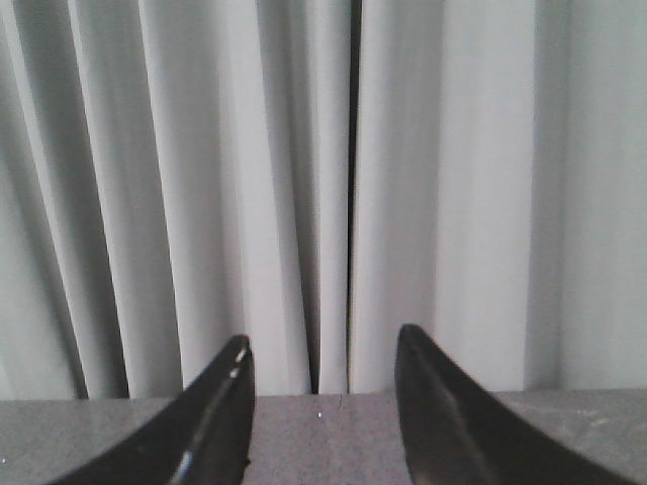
> Is the spot at (387, 110) farther from the camera than the spot at (405, 414), or is it the other way around?
the spot at (387, 110)
> How far back from the lens is the spot at (110, 244)?
69.8 centimetres
> How much distance lies between the spot at (171, 28) and the spot at (110, 244), point to point?
29.9 centimetres
> For this image, determine the depth of the spot at (171, 28).
62.7 centimetres
> Could you estimate how far the spot at (411, 142) is from the camera?
65.2 centimetres
> Estimate the distance between the camera and the spot at (615, 117).
62.3 centimetres
> the depth at the spot at (310, 29)?
61.5 centimetres
